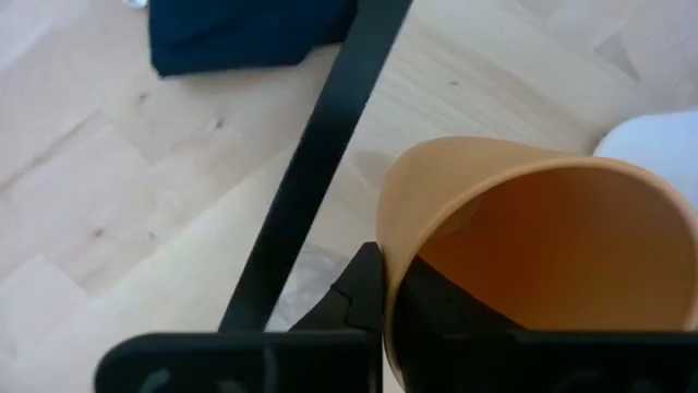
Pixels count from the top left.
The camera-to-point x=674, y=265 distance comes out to 91 mm.
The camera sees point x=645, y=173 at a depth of 80 mm.
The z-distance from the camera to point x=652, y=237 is 95 mm.
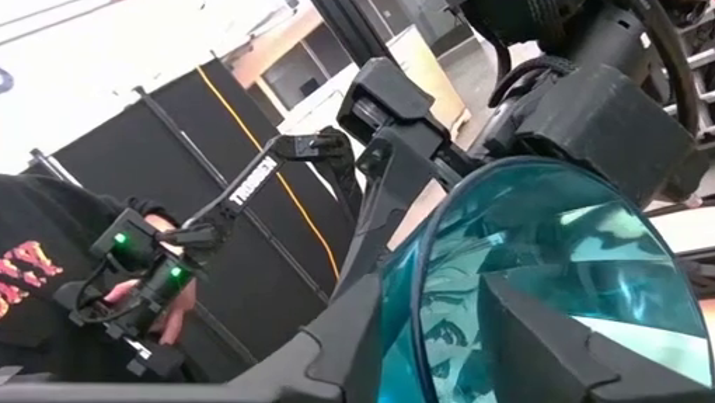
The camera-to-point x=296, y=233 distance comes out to 2696 mm.
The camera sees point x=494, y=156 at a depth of 198 mm.
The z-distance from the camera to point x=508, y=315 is 82 mm.
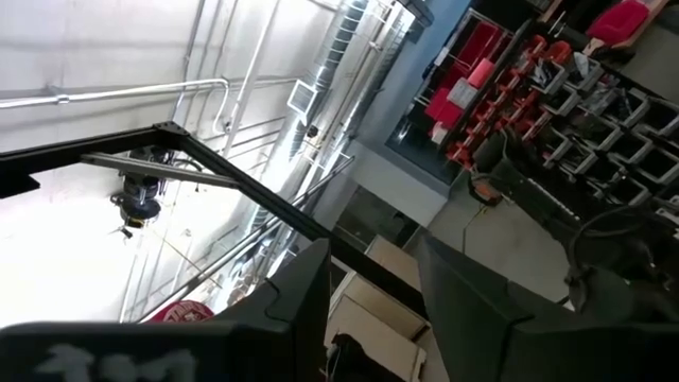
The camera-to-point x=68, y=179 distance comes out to 2239 mm.
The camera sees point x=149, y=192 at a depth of 2673 mm.
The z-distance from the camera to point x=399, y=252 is 4721 mm.
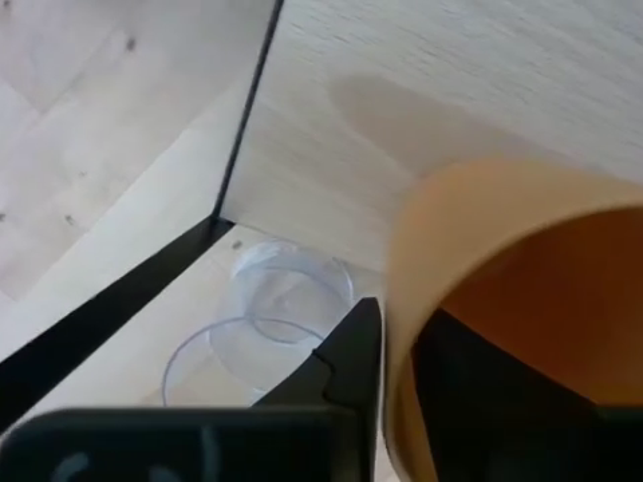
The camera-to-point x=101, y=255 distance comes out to 229 mm.
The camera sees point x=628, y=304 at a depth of 119 mm.
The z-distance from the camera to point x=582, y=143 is 153 mm.
